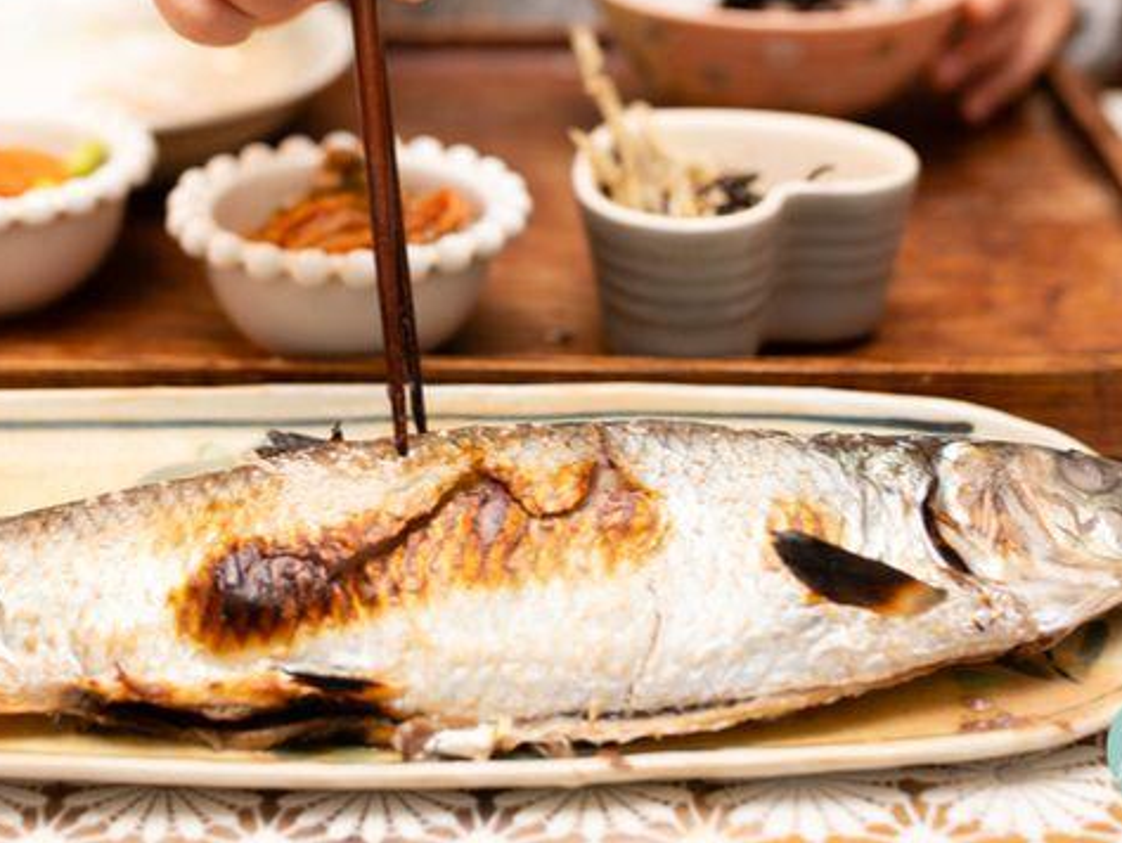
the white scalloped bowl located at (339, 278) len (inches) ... 3.2
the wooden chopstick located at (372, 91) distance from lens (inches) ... 22.5
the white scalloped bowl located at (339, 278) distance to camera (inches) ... 24.7
